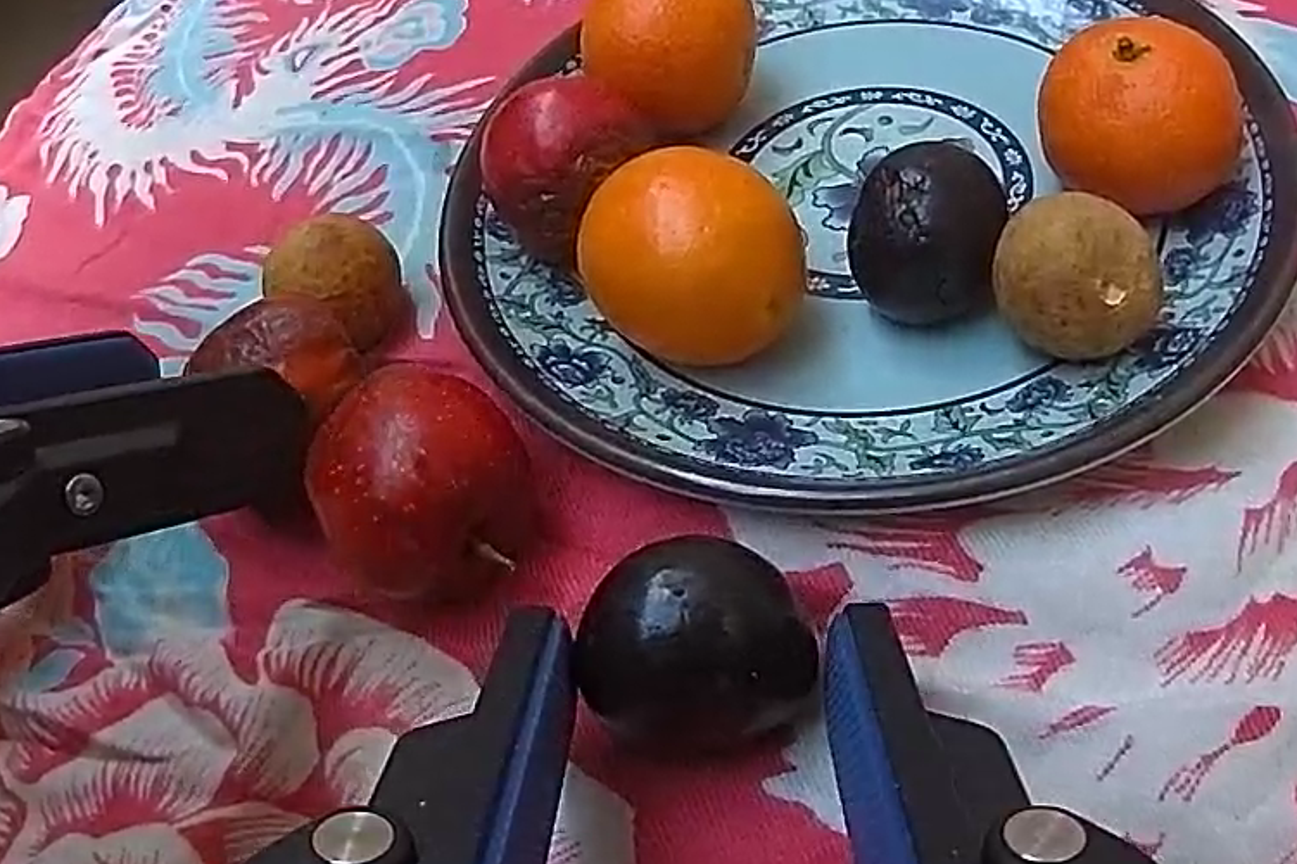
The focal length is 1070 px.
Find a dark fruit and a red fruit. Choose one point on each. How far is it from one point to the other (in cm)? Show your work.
Dark fruit: at (698, 655), depth ≈ 11.5 cm
Red fruit: at (420, 469), depth ≈ 13.2 cm
Offset across the image ≈ 4.0 cm
Depth offset = 13.2 - 11.5 = 1.7 cm
Straight-line distance = √(offset across the image² + depth offset²) = √(4.0² + 1.7²) = 4.3 cm
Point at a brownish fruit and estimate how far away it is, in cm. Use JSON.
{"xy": [334, 258], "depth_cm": 17.3}
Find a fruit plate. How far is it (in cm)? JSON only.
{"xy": [890, 31], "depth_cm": 21.4}
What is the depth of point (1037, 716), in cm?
12.0
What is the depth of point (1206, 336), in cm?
13.9
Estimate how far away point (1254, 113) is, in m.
0.164
